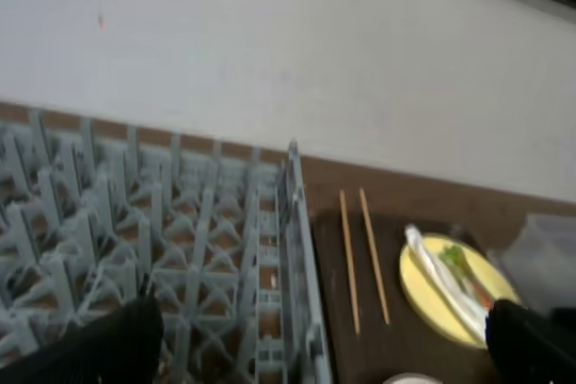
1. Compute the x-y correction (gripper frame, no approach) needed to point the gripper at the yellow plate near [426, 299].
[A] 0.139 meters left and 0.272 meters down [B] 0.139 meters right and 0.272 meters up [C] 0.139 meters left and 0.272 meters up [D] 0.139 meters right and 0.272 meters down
D
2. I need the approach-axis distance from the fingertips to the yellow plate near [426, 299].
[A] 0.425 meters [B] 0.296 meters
B
